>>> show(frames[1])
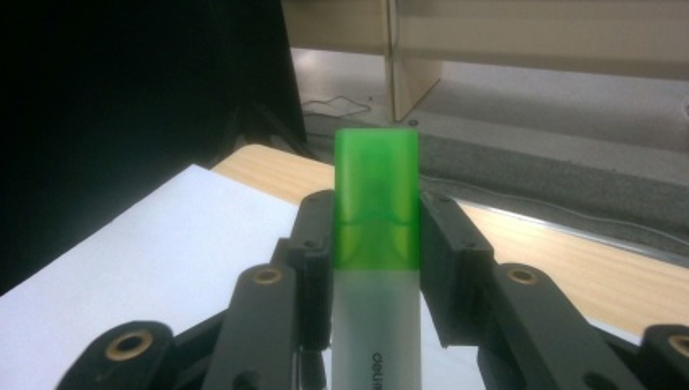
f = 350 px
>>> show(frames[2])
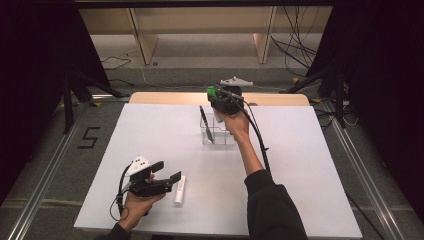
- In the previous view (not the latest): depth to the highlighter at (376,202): 0.08 meters
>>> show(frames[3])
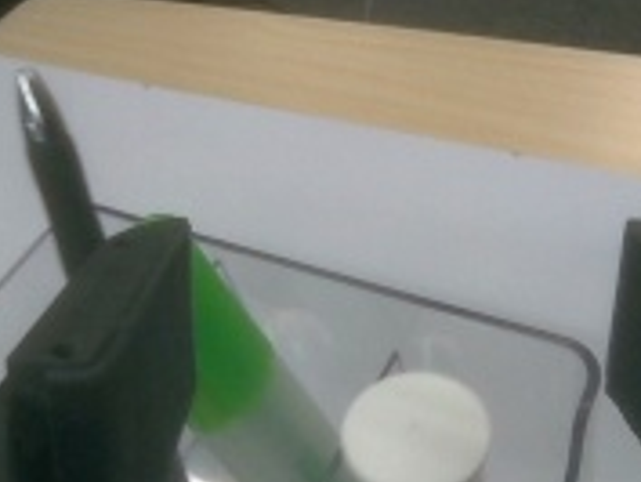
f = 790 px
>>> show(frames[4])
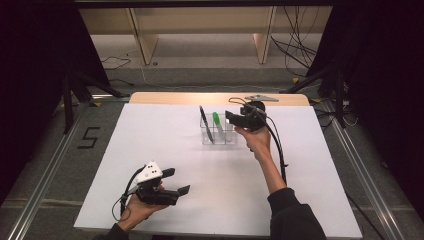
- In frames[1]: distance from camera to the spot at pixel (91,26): 0.85 meters
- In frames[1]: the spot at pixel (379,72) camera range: 2.33 meters
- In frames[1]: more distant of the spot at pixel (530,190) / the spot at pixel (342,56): the spot at pixel (342,56)
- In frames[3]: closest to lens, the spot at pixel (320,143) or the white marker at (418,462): the white marker at (418,462)
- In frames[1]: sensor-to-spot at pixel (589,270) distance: 0.31 meters
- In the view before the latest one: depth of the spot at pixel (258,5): 1.79 meters
